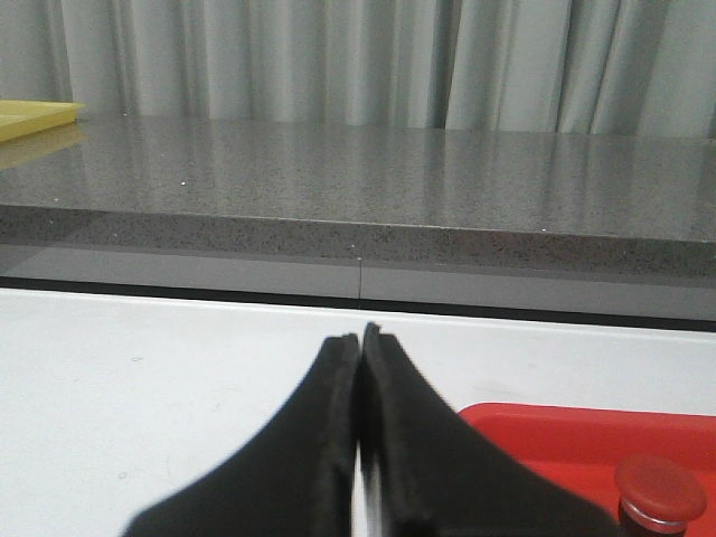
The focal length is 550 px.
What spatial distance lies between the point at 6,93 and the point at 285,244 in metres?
0.932

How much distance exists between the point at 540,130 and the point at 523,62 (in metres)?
0.137

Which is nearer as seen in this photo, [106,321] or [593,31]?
[106,321]

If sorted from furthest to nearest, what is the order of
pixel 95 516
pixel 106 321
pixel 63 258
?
pixel 63 258 > pixel 106 321 > pixel 95 516

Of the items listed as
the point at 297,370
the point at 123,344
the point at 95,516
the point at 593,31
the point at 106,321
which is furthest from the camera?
the point at 593,31

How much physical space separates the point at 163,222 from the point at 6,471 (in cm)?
26.7

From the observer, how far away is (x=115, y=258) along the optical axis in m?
0.585

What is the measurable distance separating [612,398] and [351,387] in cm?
41.5

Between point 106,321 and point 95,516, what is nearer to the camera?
point 95,516

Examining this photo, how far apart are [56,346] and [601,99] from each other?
3.333ft

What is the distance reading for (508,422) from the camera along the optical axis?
37.3 cm

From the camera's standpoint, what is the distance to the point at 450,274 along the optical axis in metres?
0.559

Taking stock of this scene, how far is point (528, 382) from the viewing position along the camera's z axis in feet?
1.524

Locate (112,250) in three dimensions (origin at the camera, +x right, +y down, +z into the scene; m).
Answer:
(-0.259, 0.007, 0.581)

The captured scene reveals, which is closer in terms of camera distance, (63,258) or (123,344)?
(123,344)

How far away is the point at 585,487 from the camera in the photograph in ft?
1.156

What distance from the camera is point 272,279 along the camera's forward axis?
1.903 ft

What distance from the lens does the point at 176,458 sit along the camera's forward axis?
1.223 ft

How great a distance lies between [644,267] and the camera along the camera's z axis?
0.524 m

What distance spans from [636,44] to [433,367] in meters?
0.886

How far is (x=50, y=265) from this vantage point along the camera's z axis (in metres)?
0.594

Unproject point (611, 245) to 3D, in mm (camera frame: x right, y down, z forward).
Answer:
(238, 2, 520)

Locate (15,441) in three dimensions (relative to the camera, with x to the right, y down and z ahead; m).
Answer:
(-0.239, 0.137, 0.383)
